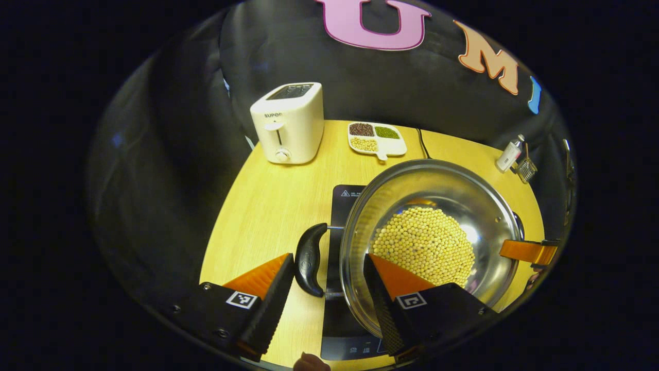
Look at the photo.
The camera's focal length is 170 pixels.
<question>Range to the spot at pixel (239,79)? Give it in centimetres.</question>
<answer>39.4 cm.</answer>
<question>Which of the spot at pixel (310,219) and the spot at pixel (444,92) is the camera farther from?</question>
<answer>The spot at pixel (444,92).</answer>
<question>Distance of the spot at pixel (225,98) from the lens? Give it in centimetres.</question>
<answer>44.0 cm.</answer>
<question>Tell me the distance from the viewpoint to the spot at pixel (188,178). Give it in centimetres.</question>
<answer>37.3 cm.</answer>
<question>how far is it the spot at pixel (225,98) to the spot at pixel (188,178)
Give it in centimetres.</question>
<answer>36.2 cm.</answer>
<question>Quick one: depth of the spot at pixel (294,189)? Give it in centimetres.</question>
<answer>31.1 cm.</answer>
<question>Distance of the spot at pixel (401,74) from the lens? Give it in centimetres.</question>
<answer>32.7 cm.</answer>
